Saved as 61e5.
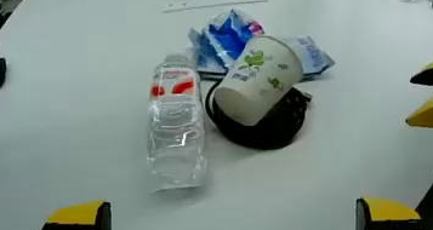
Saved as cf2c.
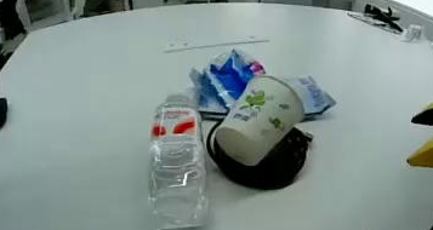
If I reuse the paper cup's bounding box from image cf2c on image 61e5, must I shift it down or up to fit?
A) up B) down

A

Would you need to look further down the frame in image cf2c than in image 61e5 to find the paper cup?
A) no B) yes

B

